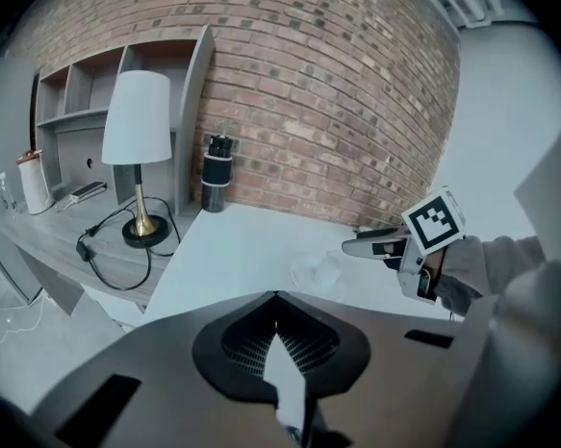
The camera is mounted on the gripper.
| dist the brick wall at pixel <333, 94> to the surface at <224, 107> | 39.6 centimeters. |
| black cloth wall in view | False. |
